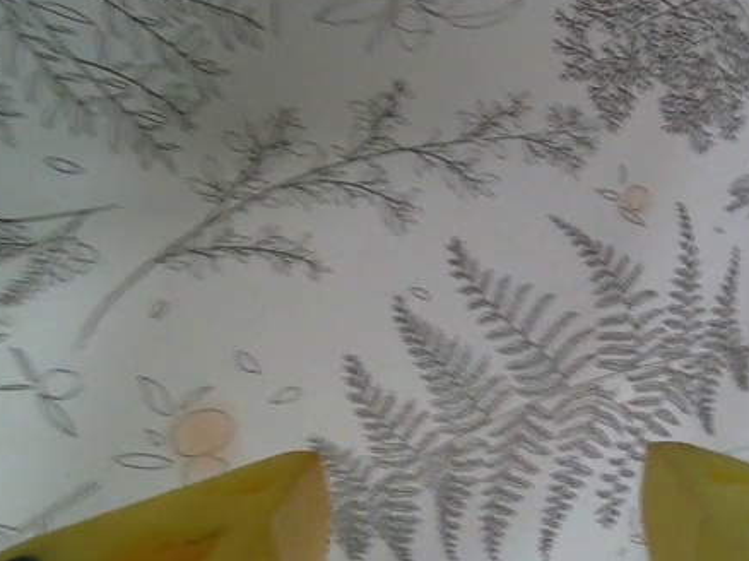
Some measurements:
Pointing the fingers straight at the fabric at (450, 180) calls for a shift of 0.8 centimeters left and 1.3 centimeters up.
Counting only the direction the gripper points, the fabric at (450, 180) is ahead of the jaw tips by 8.3 centimeters.
